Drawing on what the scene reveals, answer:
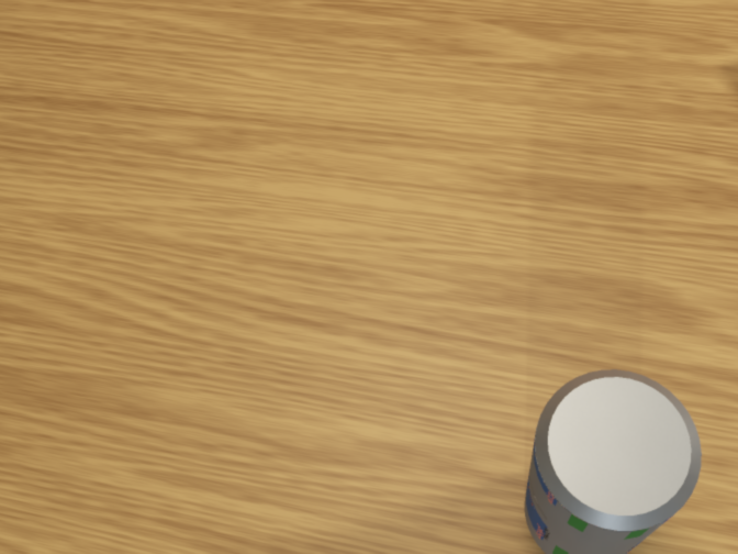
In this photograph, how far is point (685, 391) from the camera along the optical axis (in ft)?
1.319

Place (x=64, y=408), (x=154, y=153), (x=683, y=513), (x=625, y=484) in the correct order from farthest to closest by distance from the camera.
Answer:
1. (x=154, y=153)
2. (x=64, y=408)
3. (x=683, y=513)
4. (x=625, y=484)

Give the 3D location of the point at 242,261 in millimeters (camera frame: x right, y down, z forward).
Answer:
(-71, -9, 467)

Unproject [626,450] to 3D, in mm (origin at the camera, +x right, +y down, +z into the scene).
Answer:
(83, 56, 265)

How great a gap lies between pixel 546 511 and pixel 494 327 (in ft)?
0.474

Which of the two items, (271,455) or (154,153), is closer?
(271,455)

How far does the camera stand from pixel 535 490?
0.301 metres

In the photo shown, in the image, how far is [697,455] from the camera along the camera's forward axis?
0.864 ft

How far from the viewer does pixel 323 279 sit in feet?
1.494

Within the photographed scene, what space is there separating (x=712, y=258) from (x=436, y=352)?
15.2 cm

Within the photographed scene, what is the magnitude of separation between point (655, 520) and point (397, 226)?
0.242m

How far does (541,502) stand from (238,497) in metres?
0.173

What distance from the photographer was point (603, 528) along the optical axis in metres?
0.260

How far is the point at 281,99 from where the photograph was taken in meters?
0.511

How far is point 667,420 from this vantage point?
0.267m

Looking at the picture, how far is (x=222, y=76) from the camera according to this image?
0.525 meters
